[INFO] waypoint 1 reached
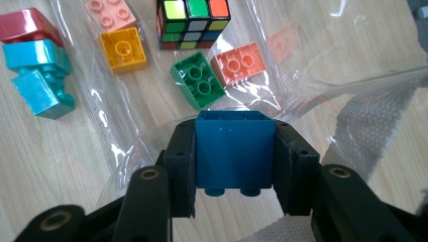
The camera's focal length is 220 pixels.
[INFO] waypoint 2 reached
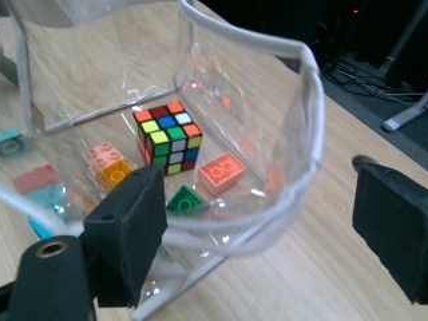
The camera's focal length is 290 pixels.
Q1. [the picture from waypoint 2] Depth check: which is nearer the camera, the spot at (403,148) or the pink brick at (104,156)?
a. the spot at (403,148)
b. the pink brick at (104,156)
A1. b

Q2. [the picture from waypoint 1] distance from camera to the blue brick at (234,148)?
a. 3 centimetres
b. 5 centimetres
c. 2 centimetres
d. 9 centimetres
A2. d

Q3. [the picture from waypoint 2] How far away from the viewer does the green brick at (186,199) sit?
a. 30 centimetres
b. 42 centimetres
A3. a

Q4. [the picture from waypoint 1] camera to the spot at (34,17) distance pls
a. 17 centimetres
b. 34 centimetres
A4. a

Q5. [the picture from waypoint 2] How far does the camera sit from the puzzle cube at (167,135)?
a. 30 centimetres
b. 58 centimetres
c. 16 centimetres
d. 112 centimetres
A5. a

